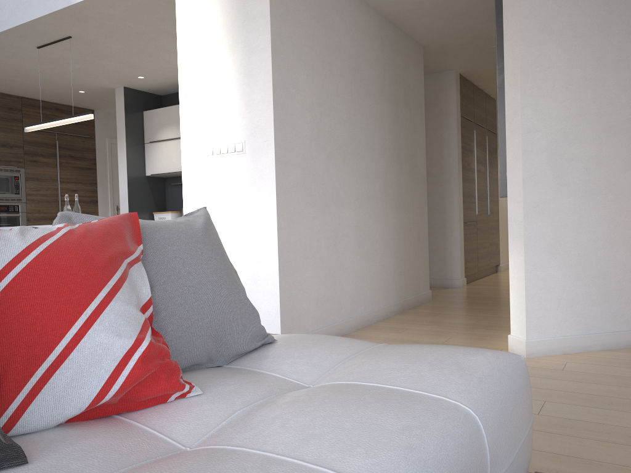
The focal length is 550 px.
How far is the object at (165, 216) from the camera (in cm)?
682.9
